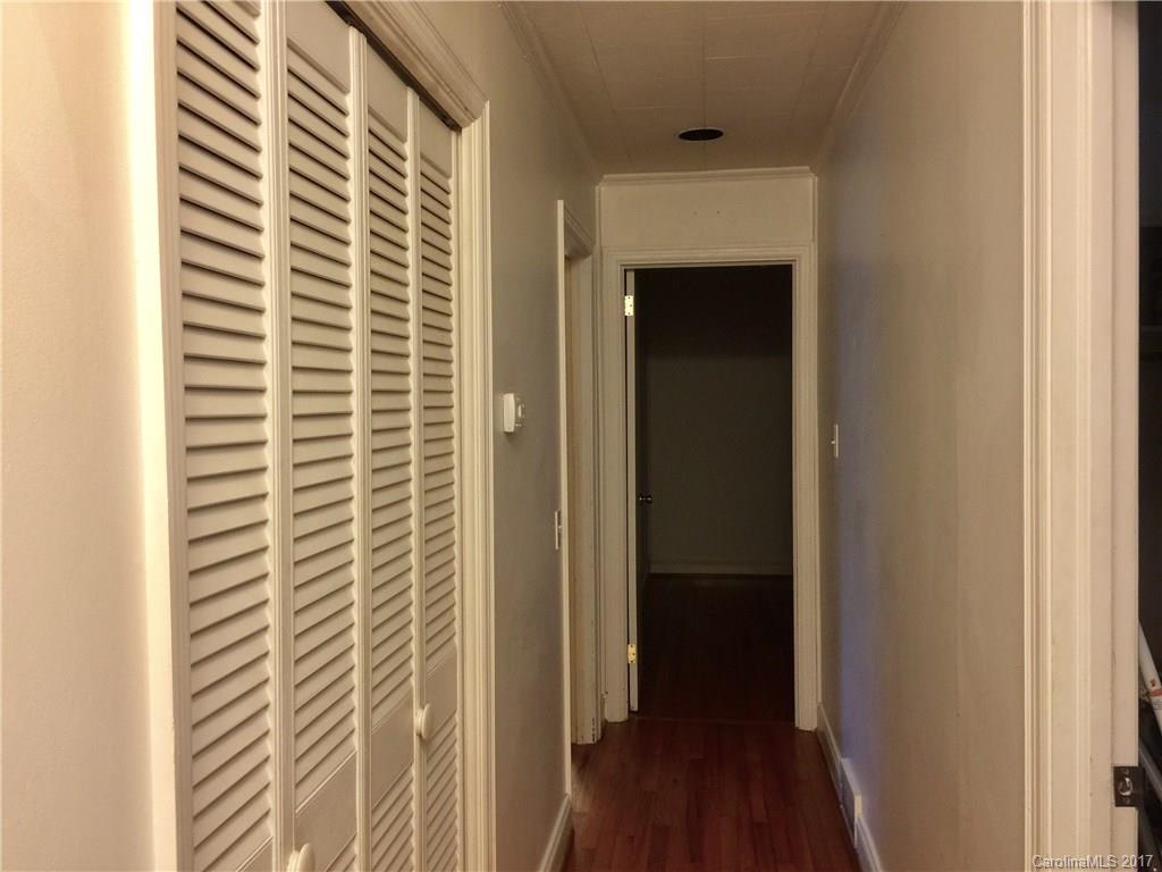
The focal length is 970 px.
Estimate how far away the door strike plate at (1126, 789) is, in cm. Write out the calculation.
Edge pixels: (1128, 765), (1128, 807)
Actual span ≈ 5.8 cm
Span in pixels = 807 - 765 = 42 px
Distance = focal length × actual span / span in pixels = 970 × 5.8 / 42 = 134.0 cm
